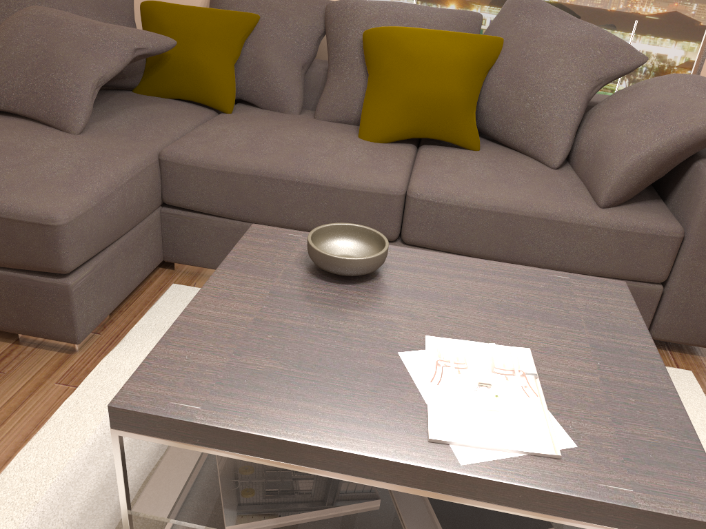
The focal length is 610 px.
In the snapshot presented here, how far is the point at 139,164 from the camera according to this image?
7.57ft

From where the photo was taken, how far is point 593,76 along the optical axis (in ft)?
8.31

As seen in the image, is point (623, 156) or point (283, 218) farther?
point (283, 218)

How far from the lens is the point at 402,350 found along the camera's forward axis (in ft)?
4.46

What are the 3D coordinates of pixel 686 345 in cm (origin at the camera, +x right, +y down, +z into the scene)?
(138, 33, 252)

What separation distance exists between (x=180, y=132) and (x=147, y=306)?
0.78 metres

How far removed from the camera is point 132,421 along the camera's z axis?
113 cm

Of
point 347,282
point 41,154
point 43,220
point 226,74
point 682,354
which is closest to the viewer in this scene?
point 347,282

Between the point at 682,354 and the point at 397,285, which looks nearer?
the point at 397,285

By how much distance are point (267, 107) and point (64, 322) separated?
5.05 feet

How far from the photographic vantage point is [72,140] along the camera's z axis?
233 cm

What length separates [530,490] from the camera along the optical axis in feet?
3.42

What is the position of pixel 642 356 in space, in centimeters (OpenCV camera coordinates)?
(67, 21, 142)

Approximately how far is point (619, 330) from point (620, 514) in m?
0.59

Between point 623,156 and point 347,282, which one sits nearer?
point 347,282

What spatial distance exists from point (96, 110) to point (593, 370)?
2.31 meters

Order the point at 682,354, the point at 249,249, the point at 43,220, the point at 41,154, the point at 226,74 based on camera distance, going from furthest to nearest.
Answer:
1. the point at 226,74
2. the point at 682,354
3. the point at 41,154
4. the point at 43,220
5. the point at 249,249

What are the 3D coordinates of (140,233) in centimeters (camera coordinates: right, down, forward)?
(-83, -12, 240)

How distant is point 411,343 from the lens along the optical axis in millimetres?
1384

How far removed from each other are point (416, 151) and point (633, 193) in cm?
96

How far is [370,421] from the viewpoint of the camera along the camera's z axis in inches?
45.2

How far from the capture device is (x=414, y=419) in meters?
1.16

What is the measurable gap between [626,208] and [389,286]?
1.19 meters
